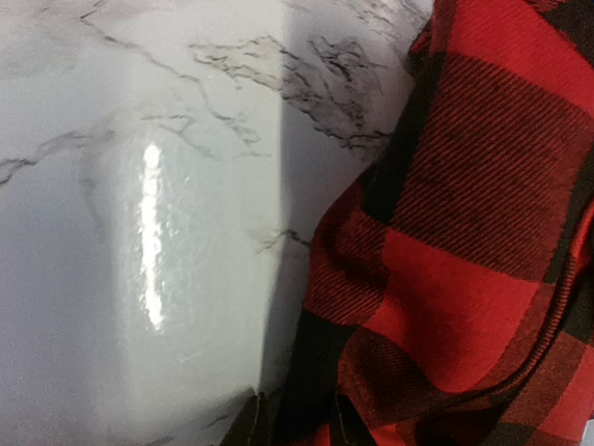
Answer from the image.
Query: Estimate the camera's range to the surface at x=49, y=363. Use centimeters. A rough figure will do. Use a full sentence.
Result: Measured from the camera, the surface at x=49, y=363 is 7 cm away.
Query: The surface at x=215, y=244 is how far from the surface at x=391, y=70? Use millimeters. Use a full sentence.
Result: The real-world distance between the surface at x=391, y=70 and the surface at x=215, y=244 is approximately 96 mm.
